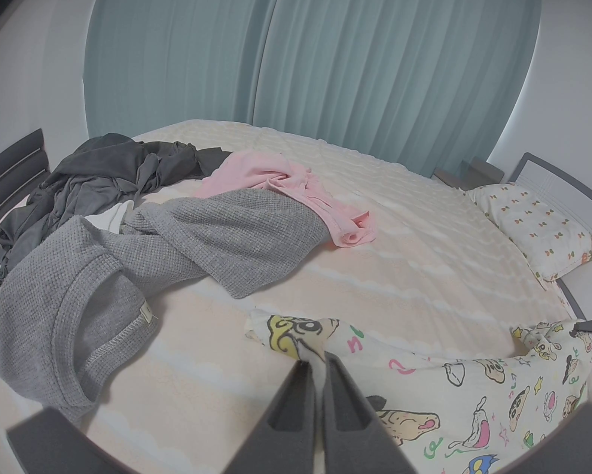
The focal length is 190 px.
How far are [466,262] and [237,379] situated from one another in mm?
463

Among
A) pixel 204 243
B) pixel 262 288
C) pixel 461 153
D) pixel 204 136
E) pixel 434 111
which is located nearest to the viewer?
pixel 204 243

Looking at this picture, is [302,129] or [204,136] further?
[302,129]

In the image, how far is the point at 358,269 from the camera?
0.841 ft

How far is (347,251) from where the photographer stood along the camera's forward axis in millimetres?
285

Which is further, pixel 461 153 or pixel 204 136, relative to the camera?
pixel 461 153

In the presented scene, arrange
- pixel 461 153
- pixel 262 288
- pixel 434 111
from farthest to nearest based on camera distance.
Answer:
pixel 461 153 > pixel 434 111 > pixel 262 288

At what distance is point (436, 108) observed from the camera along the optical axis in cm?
91.5

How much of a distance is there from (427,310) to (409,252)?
0.12m

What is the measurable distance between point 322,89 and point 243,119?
1.638 ft

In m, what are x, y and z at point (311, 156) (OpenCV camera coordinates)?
(0.047, -0.273, 0.638)

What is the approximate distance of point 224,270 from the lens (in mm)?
180

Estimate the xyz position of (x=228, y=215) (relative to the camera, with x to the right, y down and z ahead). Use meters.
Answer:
(-0.067, -0.022, 0.188)

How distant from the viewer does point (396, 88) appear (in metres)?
0.90

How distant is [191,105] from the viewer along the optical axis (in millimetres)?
1057

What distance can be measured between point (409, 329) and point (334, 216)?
0.17m

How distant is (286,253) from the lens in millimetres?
204

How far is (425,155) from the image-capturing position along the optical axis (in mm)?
1113

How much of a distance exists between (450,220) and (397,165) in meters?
0.51

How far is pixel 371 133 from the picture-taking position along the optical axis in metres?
1.08

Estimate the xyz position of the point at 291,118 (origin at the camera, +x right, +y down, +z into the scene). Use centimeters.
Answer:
(-3.9, -71.9, 108.7)

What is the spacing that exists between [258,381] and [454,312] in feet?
0.88

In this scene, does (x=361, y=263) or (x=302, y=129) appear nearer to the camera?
(x=361, y=263)
